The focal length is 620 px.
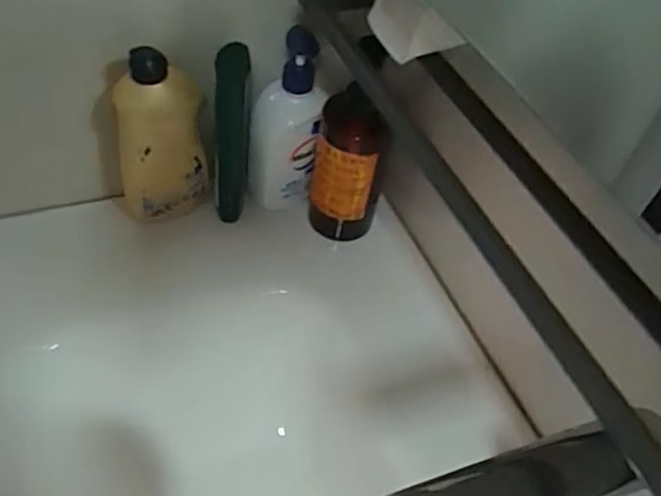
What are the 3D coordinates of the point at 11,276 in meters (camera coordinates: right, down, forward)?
(-0.342, 0.031, 0.639)

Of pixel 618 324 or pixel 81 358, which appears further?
pixel 81 358

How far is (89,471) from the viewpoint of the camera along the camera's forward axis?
62.1cm

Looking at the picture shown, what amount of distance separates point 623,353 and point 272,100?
38.1 centimetres

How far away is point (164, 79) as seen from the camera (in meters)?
0.539

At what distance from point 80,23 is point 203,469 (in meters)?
0.443

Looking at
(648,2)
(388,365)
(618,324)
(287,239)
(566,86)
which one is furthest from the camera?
(566,86)

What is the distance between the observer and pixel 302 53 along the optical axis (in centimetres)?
57.5

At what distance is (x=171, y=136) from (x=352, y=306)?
9.69 inches

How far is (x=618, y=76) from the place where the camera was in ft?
3.358

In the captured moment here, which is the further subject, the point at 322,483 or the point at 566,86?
the point at 566,86

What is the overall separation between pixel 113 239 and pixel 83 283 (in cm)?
5.9

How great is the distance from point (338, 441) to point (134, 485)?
8.57 inches

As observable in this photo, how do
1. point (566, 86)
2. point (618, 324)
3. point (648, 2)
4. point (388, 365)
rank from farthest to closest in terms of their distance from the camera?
point (566, 86) > point (648, 2) > point (388, 365) > point (618, 324)

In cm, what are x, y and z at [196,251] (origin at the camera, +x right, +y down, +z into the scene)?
(-14.8, 0.4, 67.8)

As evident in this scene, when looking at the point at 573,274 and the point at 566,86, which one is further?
the point at 566,86

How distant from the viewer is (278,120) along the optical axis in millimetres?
625

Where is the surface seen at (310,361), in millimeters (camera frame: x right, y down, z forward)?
(-20, 114, 623)

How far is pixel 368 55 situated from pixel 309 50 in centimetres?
5.8

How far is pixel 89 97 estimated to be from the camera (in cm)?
57.9

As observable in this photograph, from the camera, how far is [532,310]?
33.4cm

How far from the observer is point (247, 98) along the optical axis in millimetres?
603

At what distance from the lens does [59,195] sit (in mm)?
653
